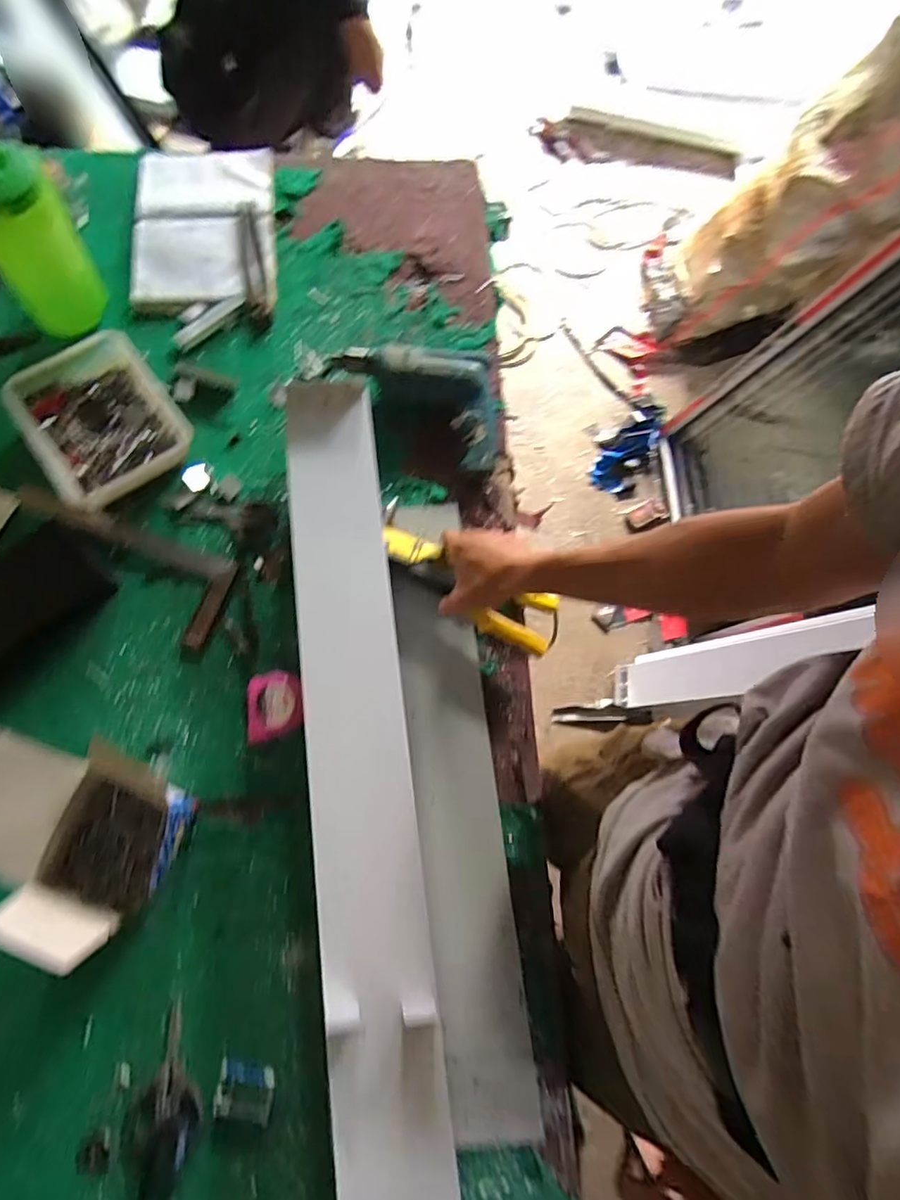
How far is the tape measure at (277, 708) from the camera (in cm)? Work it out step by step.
Opposite edges: (274, 670), (274, 741)
Physical span ≈ 8.0 cm
Apparent span = 741 - 670 = 71 px
Focal length ≈ 550 px
Distance from the camera = focal length × physical span / apparent span = 550 × 8.0 / 71 = 62.0 cm
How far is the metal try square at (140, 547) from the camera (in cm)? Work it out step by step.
Opposite edges: (25, 485), (204, 651)
Physical span ≈ 29.5 cm
Apparent span = √((204 - 25)² + (651 - 485)²) = 244 px
Distance from the camera = focal length × physical span / apparent span = 550 × 29.5 / 244 = 66.5 cm
